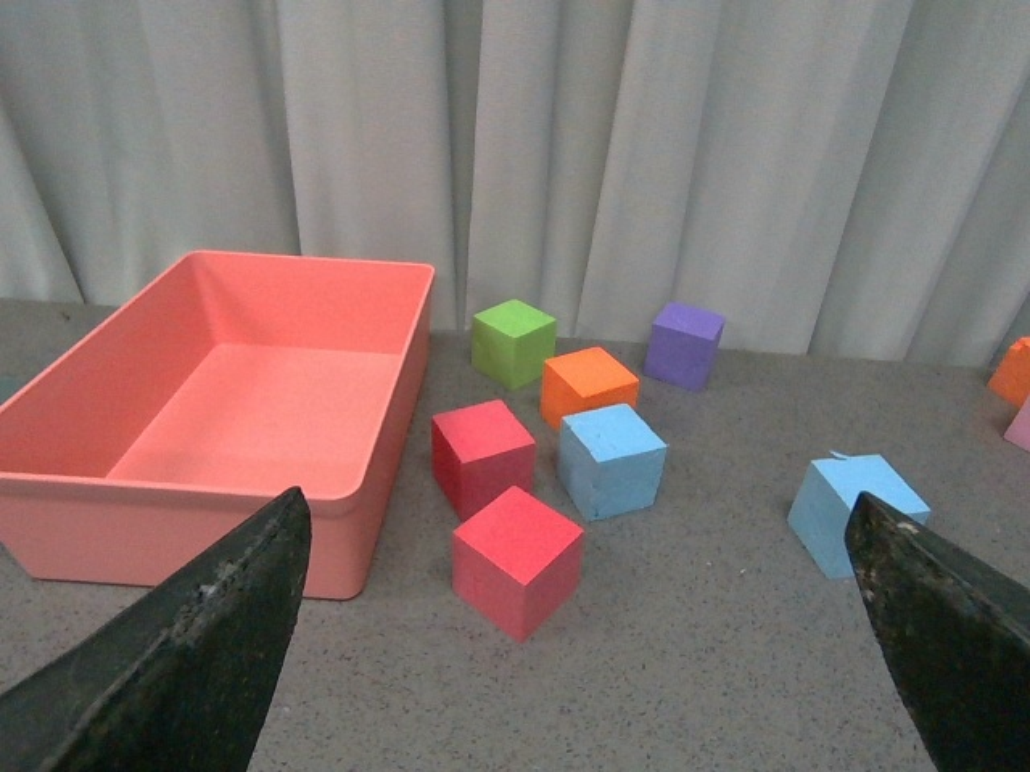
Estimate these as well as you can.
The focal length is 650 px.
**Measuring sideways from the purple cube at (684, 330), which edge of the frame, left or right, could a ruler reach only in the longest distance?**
left

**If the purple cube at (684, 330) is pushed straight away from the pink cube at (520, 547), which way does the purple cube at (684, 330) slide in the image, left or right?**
right

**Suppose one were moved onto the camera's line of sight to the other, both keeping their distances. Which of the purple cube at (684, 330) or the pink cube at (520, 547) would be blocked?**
the purple cube

